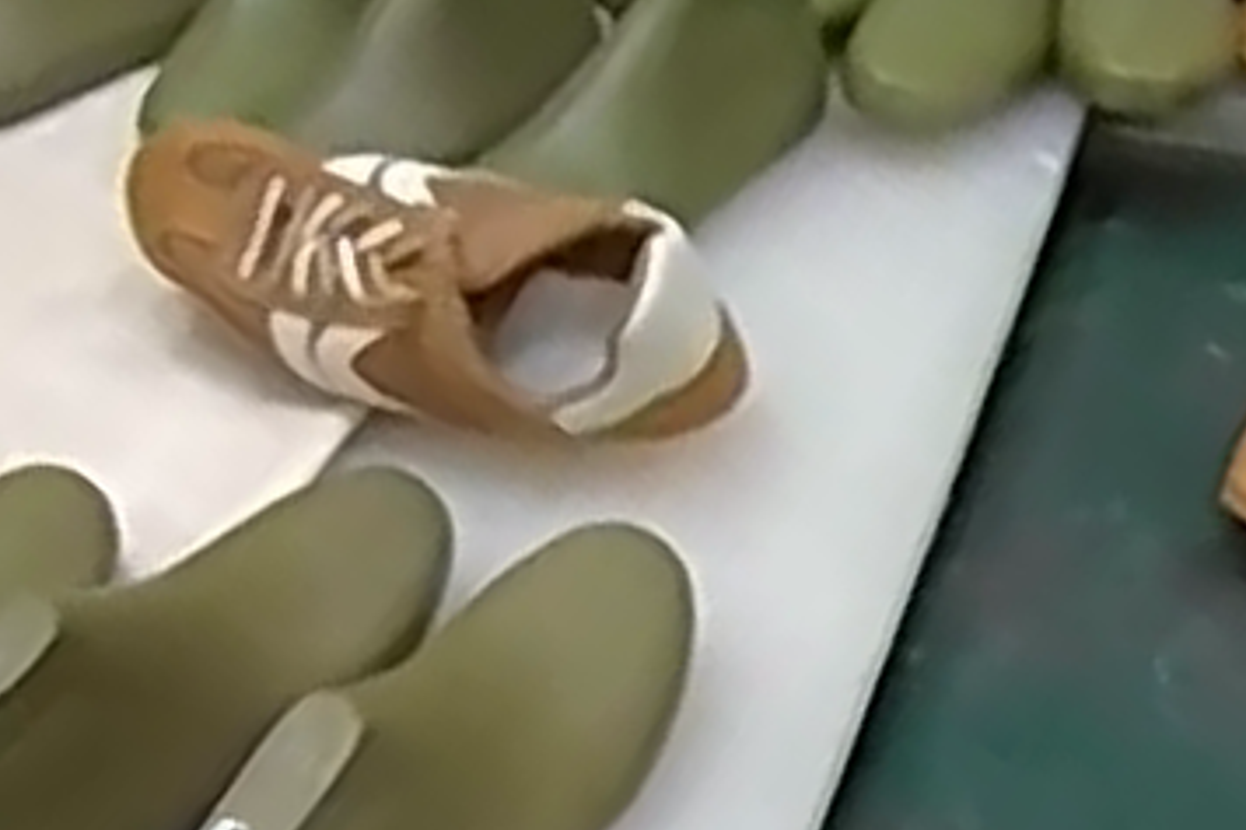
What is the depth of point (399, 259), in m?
0.94
